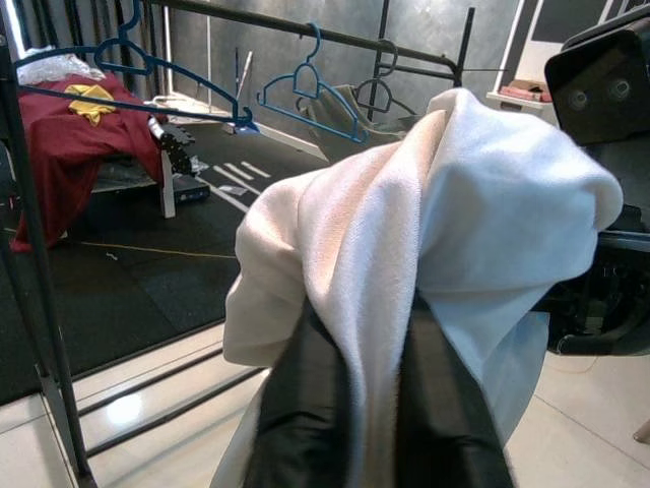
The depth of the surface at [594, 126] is 15.1 cm.
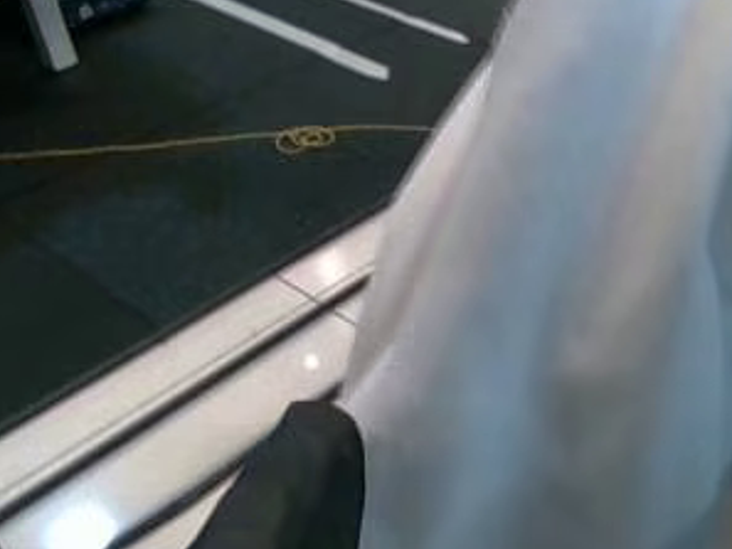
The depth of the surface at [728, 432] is 9.6 cm.
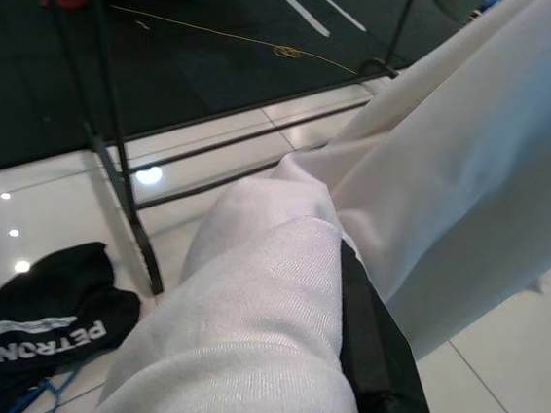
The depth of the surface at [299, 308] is 6.8 cm.
